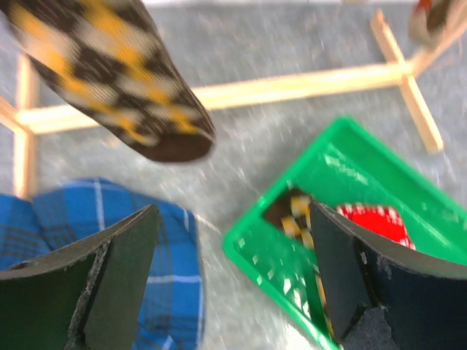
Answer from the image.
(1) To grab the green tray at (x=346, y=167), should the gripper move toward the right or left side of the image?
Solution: right
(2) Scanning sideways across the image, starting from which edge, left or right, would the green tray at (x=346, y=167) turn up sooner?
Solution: right
